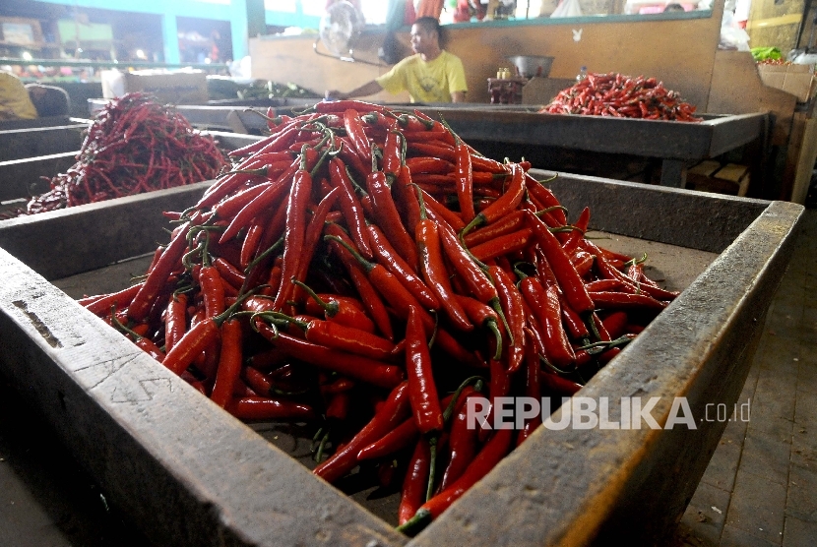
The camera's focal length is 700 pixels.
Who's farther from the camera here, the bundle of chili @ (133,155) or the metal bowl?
The metal bowl.
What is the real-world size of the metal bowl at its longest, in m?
Approximately 0.19m.
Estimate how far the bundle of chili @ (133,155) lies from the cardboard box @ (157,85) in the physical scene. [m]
Approximately 1.40m.
